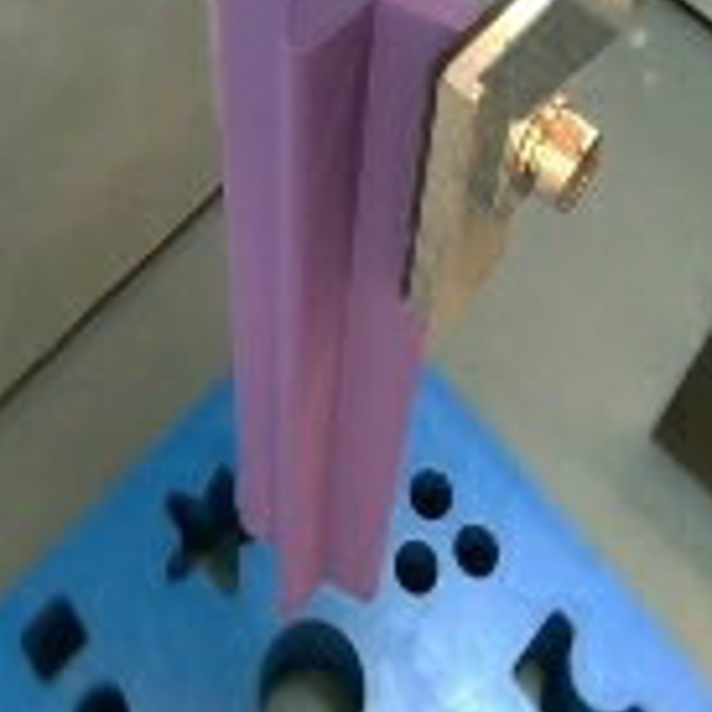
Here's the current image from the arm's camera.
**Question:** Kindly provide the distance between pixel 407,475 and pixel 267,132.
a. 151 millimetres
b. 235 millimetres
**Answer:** b

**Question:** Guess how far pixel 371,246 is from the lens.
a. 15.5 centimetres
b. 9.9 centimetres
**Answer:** a

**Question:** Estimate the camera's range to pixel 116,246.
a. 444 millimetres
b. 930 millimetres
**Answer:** a

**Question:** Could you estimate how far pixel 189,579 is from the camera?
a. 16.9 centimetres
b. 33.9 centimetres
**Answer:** b

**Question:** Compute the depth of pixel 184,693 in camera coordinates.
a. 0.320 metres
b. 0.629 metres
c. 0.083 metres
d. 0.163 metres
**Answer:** a

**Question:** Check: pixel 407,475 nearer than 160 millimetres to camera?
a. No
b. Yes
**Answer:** a

